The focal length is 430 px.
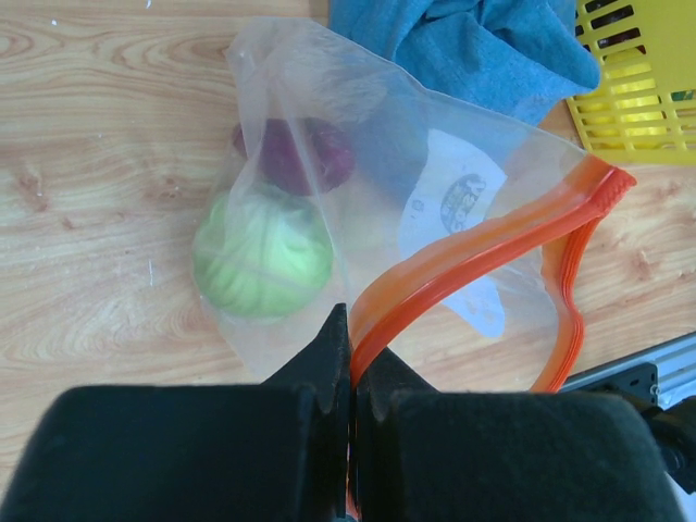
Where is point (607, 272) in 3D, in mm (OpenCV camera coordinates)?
(310, 9, 516)

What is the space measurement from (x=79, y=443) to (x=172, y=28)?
0.365m

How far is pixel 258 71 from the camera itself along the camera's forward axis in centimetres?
33.4

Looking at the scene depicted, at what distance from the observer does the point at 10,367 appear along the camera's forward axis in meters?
0.309

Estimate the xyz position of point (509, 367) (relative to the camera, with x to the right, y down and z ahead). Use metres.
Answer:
(0.175, 0.116, 0.479)

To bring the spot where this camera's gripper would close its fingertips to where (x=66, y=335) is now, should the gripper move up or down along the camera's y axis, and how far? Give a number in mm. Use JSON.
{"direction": "down", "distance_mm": 35}

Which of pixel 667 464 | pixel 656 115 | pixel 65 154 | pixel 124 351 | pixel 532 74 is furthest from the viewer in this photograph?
pixel 667 464

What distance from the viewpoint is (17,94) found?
11.44 inches

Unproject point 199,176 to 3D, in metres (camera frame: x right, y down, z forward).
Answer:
(-0.124, -0.070, 0.339)

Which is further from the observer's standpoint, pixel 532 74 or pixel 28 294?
pixel 28 294

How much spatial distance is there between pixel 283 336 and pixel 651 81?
0.385 metres

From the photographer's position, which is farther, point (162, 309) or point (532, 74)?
point (162, 309)

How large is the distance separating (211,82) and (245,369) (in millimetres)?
239

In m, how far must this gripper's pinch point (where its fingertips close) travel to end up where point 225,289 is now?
0.224

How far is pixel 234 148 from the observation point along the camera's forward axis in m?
0.343

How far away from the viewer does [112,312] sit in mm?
329

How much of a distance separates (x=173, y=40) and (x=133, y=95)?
0.170 feet

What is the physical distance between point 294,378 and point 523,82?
263 mm

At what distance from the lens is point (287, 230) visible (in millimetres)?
357

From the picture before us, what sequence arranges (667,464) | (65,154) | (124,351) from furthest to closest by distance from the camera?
(667,464)
(124,351)
(65,154)

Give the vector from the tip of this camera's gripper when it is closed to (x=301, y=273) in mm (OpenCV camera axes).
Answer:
(-44, -11, 212)

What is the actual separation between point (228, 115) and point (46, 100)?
12.5 centimetres

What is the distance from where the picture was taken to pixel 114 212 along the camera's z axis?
321mm

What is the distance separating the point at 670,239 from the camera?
0.551 meters

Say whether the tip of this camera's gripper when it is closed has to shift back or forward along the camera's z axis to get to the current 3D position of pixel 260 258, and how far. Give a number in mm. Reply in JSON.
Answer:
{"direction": "forward", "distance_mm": 200}

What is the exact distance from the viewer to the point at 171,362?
34.9cm

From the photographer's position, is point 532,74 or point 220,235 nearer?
point 532,74
